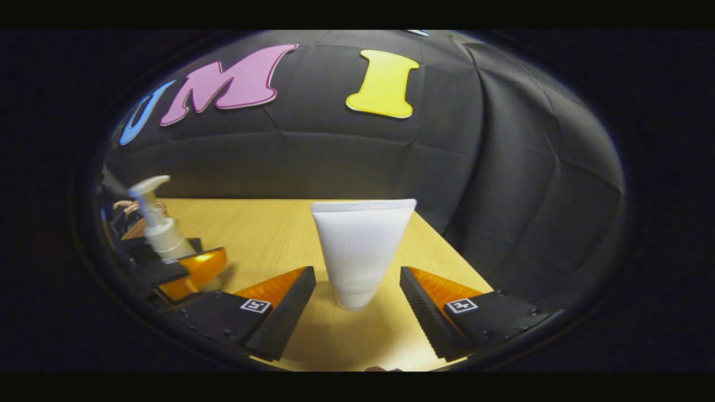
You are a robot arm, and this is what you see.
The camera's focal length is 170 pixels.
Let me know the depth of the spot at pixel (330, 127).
34.5 cm

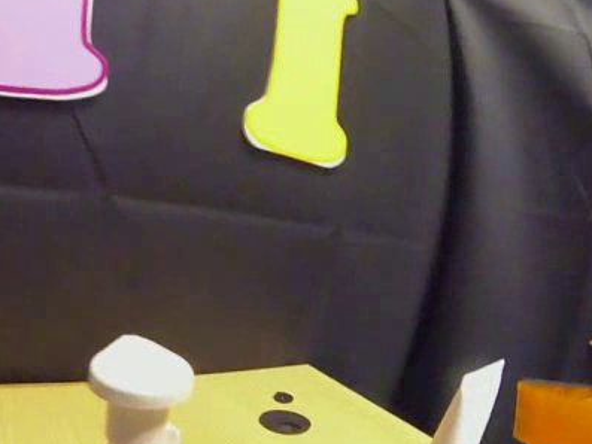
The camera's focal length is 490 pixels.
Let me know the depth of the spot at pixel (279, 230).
53.3 cm

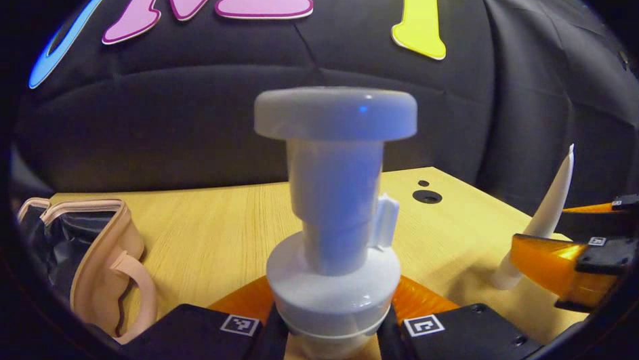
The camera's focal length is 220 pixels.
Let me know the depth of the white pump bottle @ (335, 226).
5.9 cm

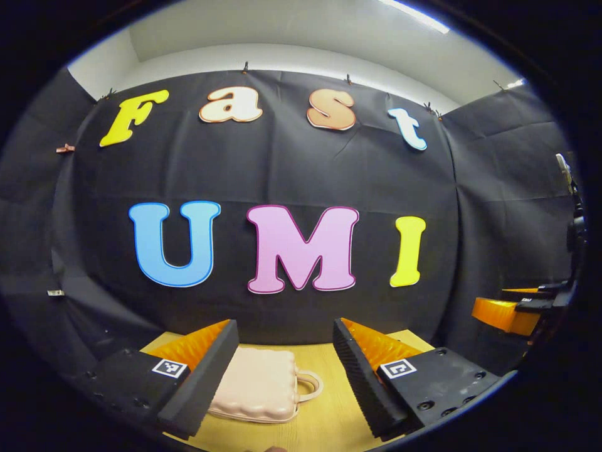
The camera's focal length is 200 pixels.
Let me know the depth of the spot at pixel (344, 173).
67.5 cm

